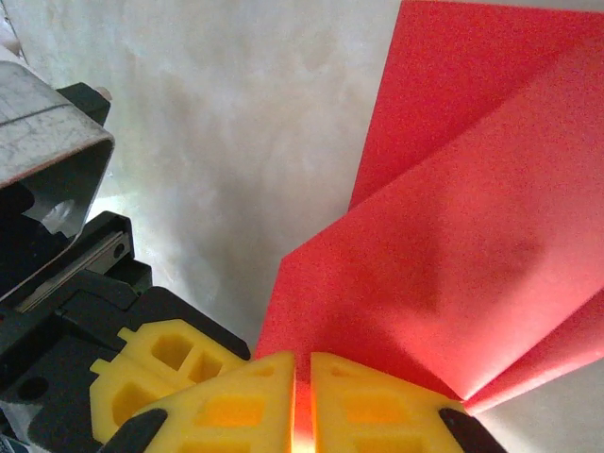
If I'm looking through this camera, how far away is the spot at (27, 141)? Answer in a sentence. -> The camera's distance to the spot at (27, 141) comes out to 6.3 centimetres.
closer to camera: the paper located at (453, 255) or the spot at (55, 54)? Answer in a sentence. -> The paper located at (453, 255) and the spot at (55, 54) differ in depth, and the closer of them is the paper located at (453, 255).
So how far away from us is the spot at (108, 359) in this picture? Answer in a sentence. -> Relative to the camera, the spot at (108, 359) sits at a depth of 9.9 centimetres.
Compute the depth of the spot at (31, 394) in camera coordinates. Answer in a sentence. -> The camera's distance to the spot at (31, 394) comes out to 9.1 centimetres.
